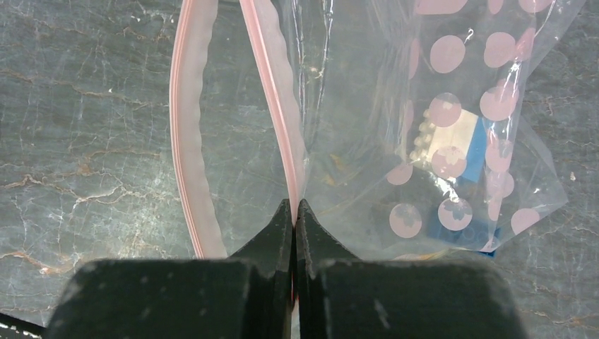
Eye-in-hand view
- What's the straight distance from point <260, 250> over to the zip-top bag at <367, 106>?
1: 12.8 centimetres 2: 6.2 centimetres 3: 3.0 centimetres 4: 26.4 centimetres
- 4
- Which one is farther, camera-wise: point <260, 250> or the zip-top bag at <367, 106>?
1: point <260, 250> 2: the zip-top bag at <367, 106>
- 2
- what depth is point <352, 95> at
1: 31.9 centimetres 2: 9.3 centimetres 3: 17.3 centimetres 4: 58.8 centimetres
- 1
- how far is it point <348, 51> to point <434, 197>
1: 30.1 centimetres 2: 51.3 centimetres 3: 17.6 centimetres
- 3
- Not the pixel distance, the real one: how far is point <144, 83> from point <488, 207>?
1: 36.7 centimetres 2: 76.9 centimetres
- 1
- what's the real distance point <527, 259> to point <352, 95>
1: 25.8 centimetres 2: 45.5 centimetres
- 1
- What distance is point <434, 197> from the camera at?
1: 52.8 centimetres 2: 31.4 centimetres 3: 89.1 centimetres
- 2
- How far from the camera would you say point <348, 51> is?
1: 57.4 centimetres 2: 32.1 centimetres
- 2
